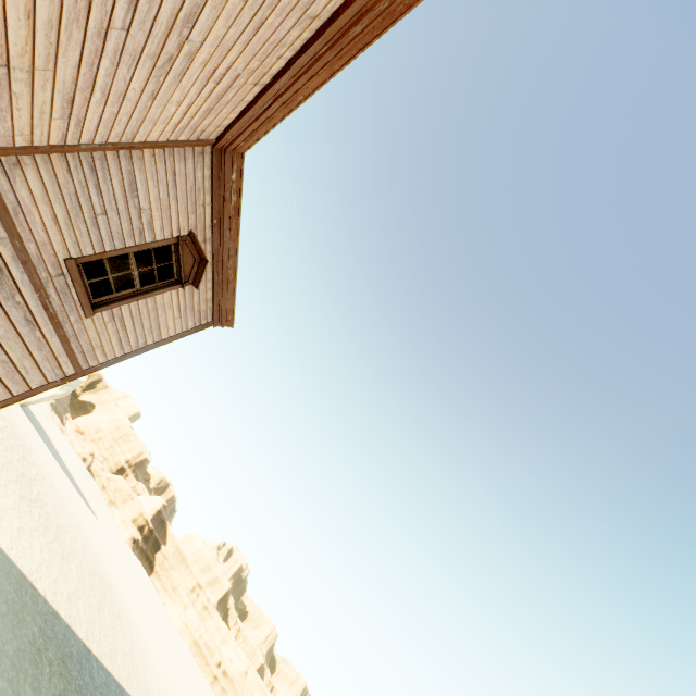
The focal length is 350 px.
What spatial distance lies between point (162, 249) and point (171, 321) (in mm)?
1780

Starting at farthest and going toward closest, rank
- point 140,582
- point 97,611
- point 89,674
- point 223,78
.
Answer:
1. point 140,582
2. point 97,611
3. point 89,674
4. point 223,78

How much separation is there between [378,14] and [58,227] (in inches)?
199

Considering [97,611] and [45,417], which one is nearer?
[97,611]

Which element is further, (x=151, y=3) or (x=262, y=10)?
(x=262, y=10)

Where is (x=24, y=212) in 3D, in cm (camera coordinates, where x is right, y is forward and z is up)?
(-435, 468, 182)

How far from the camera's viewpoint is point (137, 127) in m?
4.53

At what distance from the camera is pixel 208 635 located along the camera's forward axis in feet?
261

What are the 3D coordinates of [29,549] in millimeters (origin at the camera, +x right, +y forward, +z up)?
(-12254, 13406, -7771)

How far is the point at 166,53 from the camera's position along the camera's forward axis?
3.31 meters

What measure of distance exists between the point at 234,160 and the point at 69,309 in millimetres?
3866

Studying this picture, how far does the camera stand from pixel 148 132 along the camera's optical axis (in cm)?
473

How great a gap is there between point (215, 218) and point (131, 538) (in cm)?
8499

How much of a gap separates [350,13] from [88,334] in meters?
6.65

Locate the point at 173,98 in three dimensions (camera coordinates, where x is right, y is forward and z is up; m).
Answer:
(-2.06, 4.11, 2.94)

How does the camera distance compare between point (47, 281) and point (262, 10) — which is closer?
point (262, 10)

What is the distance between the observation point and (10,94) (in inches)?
126

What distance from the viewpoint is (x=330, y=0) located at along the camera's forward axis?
10.7 ft

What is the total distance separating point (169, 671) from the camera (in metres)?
29.6

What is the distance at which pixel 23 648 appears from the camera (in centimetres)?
880

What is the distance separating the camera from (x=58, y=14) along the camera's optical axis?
2.55 m

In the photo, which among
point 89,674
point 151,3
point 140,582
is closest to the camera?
point 151,3

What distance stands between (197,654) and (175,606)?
1073 centimetres
